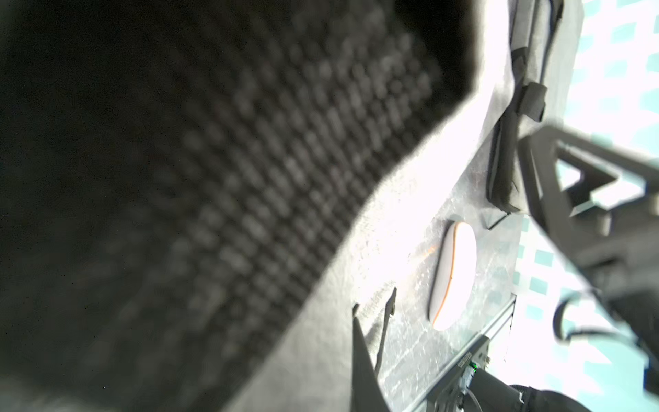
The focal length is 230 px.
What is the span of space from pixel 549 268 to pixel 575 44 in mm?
427

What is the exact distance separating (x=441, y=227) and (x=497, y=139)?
0.552 ft

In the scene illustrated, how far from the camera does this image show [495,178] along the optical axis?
309 millimetres

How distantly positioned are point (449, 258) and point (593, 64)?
1.834ft

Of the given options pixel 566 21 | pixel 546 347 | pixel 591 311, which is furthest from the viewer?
pixel 546 347

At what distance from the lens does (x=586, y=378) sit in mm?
458

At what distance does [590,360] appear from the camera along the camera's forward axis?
17.85 inches

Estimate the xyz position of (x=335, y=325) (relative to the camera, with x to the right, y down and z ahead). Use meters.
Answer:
(0.002, 0.058, 0.115)

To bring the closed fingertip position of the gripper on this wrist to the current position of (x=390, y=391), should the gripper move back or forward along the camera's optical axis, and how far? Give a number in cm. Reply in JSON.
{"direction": "forward", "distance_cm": 11.8}

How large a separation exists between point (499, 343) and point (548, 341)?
0.117 m

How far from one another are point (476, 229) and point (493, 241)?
0.298ft

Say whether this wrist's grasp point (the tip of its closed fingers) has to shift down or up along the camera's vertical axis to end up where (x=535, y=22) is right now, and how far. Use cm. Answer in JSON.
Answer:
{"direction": "up", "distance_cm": 26.0}

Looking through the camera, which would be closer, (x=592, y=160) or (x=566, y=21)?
(x=592, y=160)

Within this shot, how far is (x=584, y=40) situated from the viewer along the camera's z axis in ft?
1.542

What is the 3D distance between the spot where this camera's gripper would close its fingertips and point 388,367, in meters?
0.151

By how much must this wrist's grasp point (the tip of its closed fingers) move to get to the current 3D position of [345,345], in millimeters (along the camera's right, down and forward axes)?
(4, -6, -19)

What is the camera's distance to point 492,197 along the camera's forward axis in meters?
0.318

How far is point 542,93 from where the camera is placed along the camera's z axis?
0.294 metres

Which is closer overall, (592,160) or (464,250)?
(592,160)

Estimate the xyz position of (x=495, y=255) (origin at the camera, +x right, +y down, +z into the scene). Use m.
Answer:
(0.279, 0.087, 0.391)

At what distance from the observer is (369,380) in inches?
2.51

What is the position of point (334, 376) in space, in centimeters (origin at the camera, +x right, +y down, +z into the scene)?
(0.1, 4.8, 6.7)

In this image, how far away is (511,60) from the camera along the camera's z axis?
292mm

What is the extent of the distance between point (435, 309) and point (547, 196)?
0.468ft

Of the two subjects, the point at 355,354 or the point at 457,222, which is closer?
the point at 355,354

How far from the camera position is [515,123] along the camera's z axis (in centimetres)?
29.4

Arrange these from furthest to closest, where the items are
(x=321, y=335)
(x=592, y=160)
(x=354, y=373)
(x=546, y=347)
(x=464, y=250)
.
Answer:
(x=546, y=347) → (x=464, y=250) → (x=592, y=160) → (x=321, y=335) → (x=354, y=373)
